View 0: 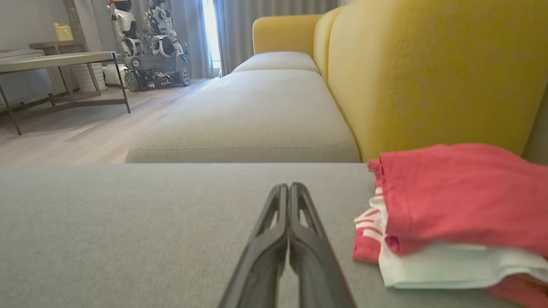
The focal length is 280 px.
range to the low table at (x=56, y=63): 1.90 m.
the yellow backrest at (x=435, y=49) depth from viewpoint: 0.48 m.
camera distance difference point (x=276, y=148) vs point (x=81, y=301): 0.42 m.
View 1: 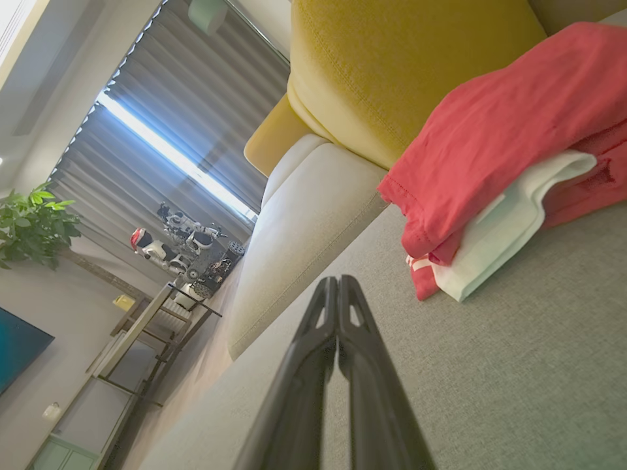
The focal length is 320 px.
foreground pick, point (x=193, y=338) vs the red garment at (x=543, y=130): The red garment at (x=543, y=130).
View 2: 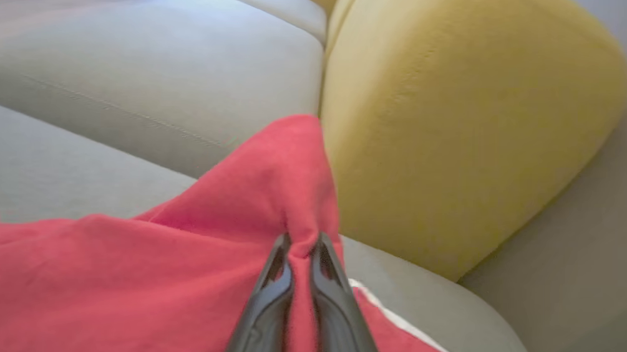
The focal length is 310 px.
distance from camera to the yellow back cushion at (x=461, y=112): 0.39 m.
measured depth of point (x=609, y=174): 0.41 m.
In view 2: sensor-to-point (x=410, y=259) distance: 0.51 m.
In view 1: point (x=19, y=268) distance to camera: 2.92 m.
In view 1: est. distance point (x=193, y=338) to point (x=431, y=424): 2.97 m.
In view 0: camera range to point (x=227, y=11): 3.53 m.
